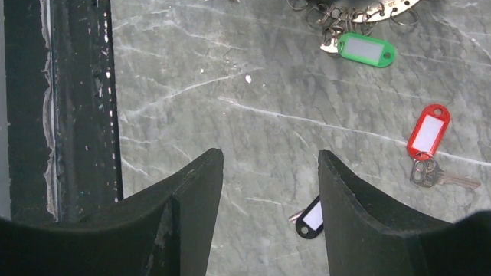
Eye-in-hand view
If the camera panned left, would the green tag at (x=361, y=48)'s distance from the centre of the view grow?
yes
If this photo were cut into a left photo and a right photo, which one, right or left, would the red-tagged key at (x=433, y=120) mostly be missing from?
left
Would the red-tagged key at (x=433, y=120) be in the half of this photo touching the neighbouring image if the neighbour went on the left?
no
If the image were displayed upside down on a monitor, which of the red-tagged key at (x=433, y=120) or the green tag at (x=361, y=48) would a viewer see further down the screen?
the green tag
